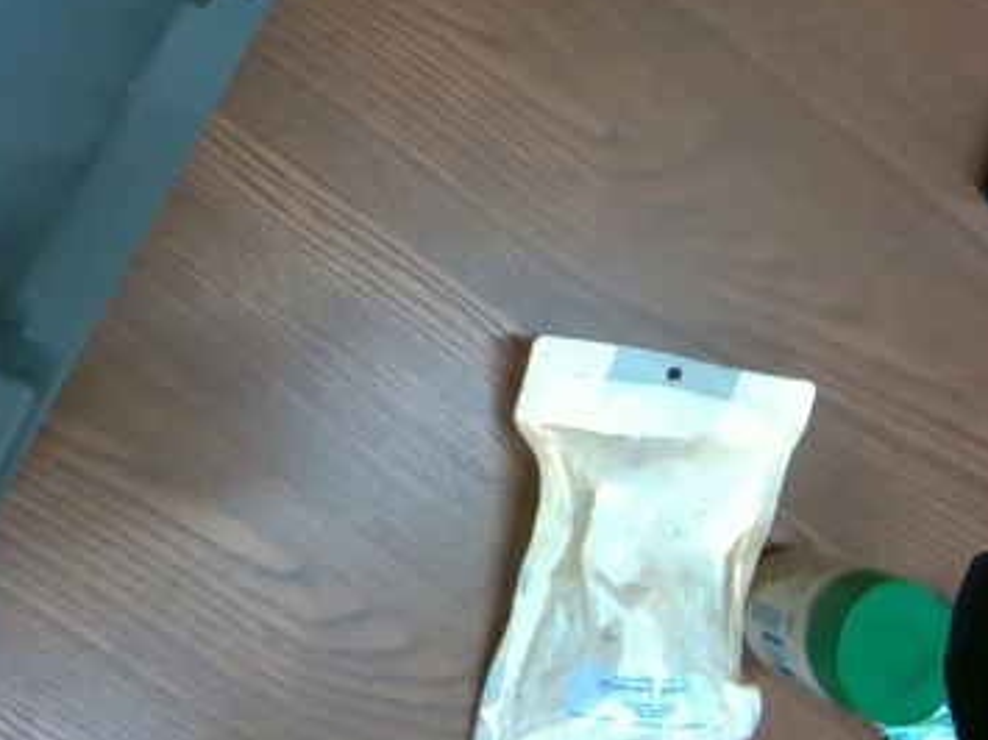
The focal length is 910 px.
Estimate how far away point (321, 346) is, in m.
0.456
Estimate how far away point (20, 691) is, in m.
0.413
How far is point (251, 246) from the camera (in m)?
0.453
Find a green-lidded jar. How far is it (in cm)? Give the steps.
Pixel: (847, 624)
Endpoints: (829, 700), (872, 571)
Apparent span = √((872 − 829)² + (700 − 571)²) = 136 px
True span ≈ 6.3 cm
Depth = focal length × true span / apparent span = 910 × 6.3 / 136 = 42.2 cm
